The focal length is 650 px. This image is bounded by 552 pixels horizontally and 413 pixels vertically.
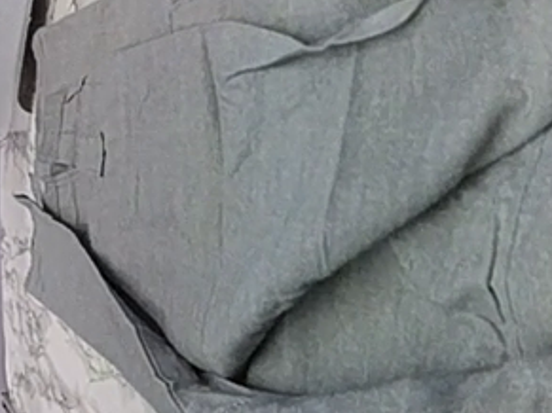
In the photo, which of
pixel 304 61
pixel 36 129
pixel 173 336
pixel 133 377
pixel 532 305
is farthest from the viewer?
pixel 36 129

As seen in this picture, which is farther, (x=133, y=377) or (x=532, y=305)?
(x=133, y=377)

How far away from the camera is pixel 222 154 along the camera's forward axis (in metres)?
0.289

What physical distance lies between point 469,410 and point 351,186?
0.263 ft

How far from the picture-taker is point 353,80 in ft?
0.659

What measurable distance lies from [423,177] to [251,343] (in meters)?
0.116

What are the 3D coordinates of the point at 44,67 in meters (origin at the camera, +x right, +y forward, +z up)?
(-0.208, 0.553, 0.124)

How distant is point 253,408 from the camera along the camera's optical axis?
242mm

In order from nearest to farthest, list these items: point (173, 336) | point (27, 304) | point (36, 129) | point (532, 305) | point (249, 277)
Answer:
1. point (532, 305)
2. point (249, 277)
3. point (173, 336)
4. point (36, 129)
5. point (27, 304)

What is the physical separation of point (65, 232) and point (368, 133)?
348mm

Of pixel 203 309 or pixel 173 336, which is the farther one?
pixel 173 336

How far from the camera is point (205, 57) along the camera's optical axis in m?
0.298

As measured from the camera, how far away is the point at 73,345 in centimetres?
52.2

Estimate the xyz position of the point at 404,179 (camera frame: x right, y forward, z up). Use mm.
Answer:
(37, 186, 8)

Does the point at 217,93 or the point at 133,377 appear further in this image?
the point at 133,377

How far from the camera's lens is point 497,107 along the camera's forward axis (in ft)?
0.534

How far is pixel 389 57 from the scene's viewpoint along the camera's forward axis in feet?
0.627

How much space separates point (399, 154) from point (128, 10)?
264 mm

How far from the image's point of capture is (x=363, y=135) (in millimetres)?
200

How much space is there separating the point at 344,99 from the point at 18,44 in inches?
19.11

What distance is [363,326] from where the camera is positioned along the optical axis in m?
0.223

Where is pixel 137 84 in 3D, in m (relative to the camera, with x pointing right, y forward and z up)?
(-0.081, 0.372, 0.071)
